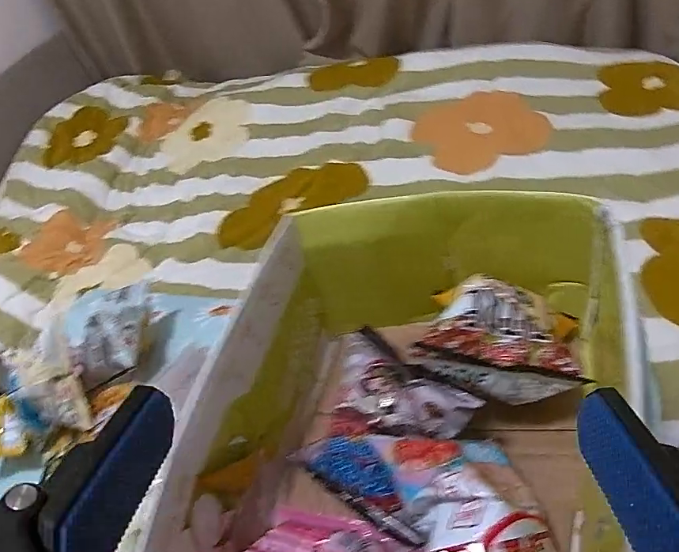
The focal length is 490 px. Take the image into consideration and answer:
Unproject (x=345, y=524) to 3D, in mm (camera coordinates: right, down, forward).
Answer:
(2, 162, 286)

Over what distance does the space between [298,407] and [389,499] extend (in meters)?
0.12

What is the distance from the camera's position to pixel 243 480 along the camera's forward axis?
12.40 inches

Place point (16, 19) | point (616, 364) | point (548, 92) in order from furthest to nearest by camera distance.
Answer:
point (16, 19) → point (548, 92) → point (616, 364)

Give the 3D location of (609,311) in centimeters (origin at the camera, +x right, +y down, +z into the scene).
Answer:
(17.6, 2.5, 28.3)

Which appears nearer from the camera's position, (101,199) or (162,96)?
(101,199)

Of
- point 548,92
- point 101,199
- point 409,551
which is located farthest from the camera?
point 101,199

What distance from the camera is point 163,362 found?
48.9 cm

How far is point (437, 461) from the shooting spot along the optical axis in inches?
9.88

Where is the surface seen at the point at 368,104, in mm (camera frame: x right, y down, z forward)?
(66, -406, 1100)

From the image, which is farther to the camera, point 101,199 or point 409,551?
point 101,199

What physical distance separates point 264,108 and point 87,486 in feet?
4.07

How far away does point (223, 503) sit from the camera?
0.29 metres

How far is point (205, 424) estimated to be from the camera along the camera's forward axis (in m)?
0.29

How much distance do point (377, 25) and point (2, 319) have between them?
1.24 metres

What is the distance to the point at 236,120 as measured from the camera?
47.32 inches

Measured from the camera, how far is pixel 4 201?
1.17 meters

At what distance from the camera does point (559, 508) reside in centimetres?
27.9

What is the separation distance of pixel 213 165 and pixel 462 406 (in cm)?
97.2

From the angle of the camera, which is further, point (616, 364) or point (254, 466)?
point (254, 466)

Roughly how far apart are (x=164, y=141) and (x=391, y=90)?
2.128 feet

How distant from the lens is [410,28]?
1.30 m

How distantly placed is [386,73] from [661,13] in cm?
78.5
